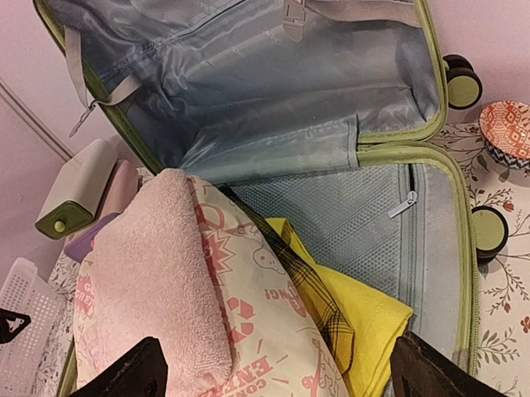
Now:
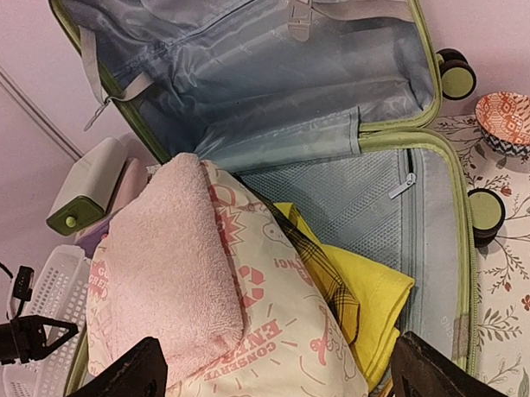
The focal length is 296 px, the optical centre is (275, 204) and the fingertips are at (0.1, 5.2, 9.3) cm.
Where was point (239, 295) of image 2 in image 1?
[228, 329]
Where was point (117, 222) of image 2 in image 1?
[101, 238]
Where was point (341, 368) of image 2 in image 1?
out of view
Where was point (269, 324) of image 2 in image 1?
[259, 362]
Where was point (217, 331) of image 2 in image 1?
[204, 370]
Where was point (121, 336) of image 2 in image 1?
[107, 360]
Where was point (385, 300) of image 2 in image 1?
[381, 331]
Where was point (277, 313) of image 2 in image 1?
[267, 349]
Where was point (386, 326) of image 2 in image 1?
[381, 358]
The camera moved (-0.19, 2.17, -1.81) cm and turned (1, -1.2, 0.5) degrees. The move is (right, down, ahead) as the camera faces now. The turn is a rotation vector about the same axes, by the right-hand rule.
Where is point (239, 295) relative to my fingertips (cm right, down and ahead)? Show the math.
Match in image 1: (228, 329)
Lens distortion: too large to triangulate
Depth: about 19.5 cm
Right of the camera: about -2.4 cm
Down from the camera: about 6.3 cm
Offset = (right, down, depth) - fingertips = (-2.4, 6.3, 19.5) - (0.1, 5.2, 9.3) = (-2.5, 1.1, 10.2) cm
Between the fingers? no
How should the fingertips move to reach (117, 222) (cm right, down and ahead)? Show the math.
Match in image 1: (101, 238)
Lens distortion: too large to triangulate
Depth: about 27.9 cm
Right of the camera: about -16.5 cm
Down from the camera: about 1.9 cm
Offset = (right, down, depth) - fingertips = (-16.5, 1.9, 27.9) - (0.1, 5.2, 9.3) = (-16.6, -3.3, 18.6) cm
Between the fingers? no
